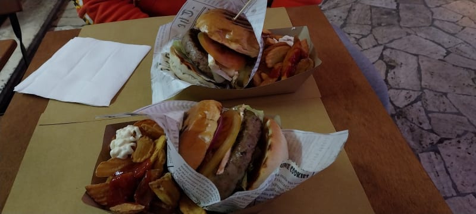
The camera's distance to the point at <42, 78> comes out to 0.71 meters.
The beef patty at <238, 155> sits 0.50 meters from the camera.
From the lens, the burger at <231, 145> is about 0.51 meters away.
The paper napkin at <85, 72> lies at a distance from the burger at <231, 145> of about 0.32 meters.
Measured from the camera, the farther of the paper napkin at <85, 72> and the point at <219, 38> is the paper napkin at <85, 72>.
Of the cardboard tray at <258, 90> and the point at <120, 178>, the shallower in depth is the point at <120, 178>.
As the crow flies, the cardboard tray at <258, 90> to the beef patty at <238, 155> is 0.17 meters.
